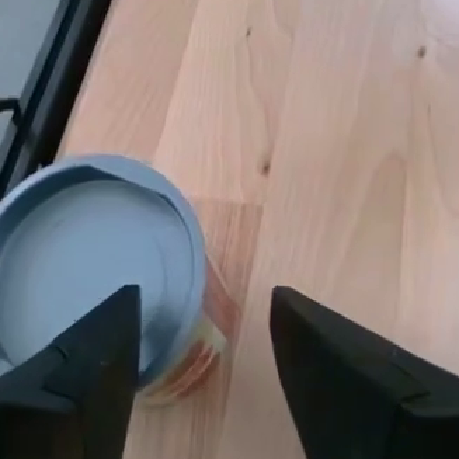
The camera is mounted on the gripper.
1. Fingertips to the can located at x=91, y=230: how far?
0.039 meters
